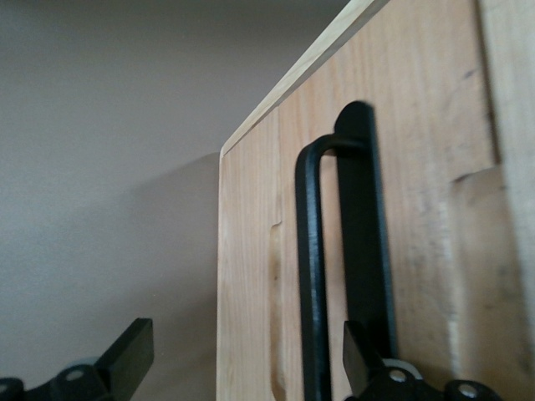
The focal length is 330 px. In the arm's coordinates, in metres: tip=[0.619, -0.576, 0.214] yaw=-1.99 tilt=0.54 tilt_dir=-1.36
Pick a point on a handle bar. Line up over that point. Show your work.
Handle bar: at (311, 276)
Going straight down, the gripper lands at: (176, 280)
Offset right in the picture ≈ 0.011 m
Offset up in the picture ≈ 0.018 m
Picture right, in the arm's axes = (cos(yaw), sin(yaw)) = (cos(-1.99), sin(-1.99)) = (-0.407, -0.913)
Picture up, in the arm's axes = (-sin(yaw), cos(yaw)) = (0.913, -0.407)
Move = offset right × picture right + offset up × picture up = 0.011 × (-0.407, -0.913) + 0.018 × (0.913, -0.407) = (0.012, -0.017) m
Target = tip + move = (0.619, -0.576) + (0.012, -0.017) = (0.631, -0.593) m
Distance to move = √(0.012² + (-0.017)²) = 0.021 m
Already lined up (within 0.02 m)? 0.021 ≥ 0.02, so no
